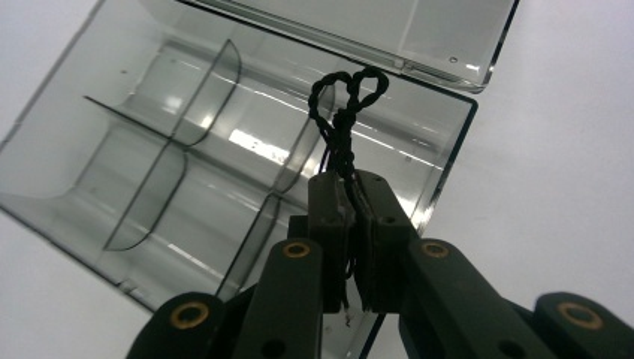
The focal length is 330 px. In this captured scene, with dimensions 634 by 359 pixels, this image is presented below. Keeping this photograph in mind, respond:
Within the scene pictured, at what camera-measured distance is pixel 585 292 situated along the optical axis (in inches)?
5.40

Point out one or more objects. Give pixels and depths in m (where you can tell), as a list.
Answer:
- clear plastic organizer box (195, 150)
- hinged lid (419, 33): 0.175 m

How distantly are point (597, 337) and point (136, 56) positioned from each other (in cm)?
24.2

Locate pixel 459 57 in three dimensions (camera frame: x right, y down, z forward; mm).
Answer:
(74, -63, 167)

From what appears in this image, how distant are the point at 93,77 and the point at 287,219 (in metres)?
0.146

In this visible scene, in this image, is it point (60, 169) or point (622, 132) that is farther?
point (60, 169)

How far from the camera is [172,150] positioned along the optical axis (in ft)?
0.556

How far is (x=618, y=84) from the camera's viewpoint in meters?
0.155

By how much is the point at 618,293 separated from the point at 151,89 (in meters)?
0.256

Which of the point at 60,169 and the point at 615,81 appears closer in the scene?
the point at 615,81

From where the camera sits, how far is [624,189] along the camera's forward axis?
14.4 cm

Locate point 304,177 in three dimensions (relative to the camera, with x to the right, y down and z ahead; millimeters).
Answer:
(-6, -1, 164)

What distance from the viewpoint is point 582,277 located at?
13.9 cm

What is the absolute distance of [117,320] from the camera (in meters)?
0.168

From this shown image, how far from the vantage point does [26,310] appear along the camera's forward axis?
0.177m

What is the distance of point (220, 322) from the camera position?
2.12 inches

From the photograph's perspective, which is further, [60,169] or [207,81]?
[60,169]

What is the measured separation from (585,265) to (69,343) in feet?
0.827
